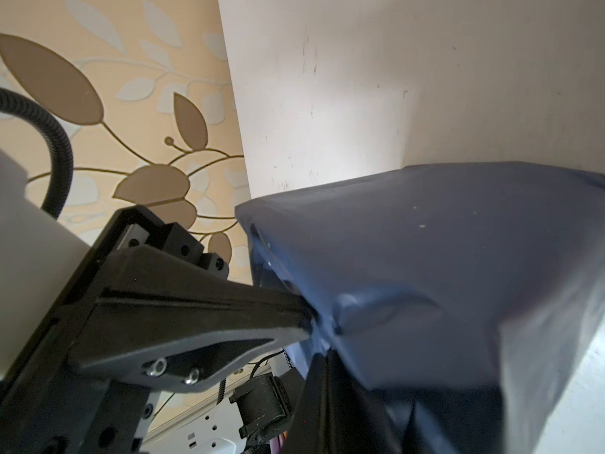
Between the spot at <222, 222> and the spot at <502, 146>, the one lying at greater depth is the spot at <222, 222>.
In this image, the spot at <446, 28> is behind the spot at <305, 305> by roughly 3.7cm.
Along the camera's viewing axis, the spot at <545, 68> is 11.1cm out.
